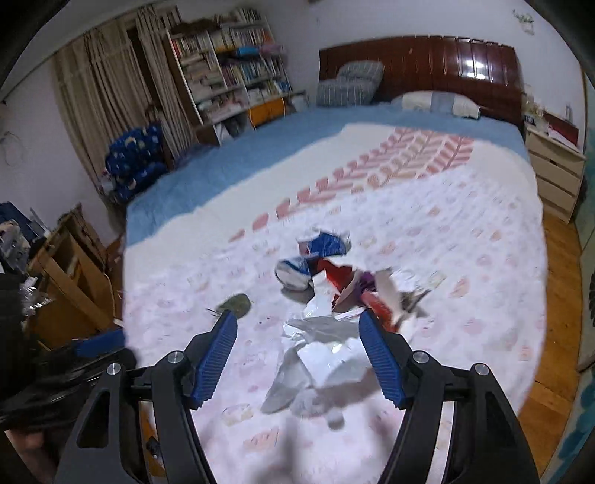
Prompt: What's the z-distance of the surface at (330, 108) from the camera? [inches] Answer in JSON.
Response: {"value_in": 57.5}

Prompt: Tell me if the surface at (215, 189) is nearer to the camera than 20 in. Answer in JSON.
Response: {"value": false}

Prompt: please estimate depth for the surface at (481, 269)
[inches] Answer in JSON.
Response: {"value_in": 10.0}

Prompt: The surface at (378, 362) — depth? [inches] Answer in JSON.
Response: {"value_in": 3.6}

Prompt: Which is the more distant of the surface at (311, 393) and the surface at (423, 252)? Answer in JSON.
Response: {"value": "surface at (423, 252)"}

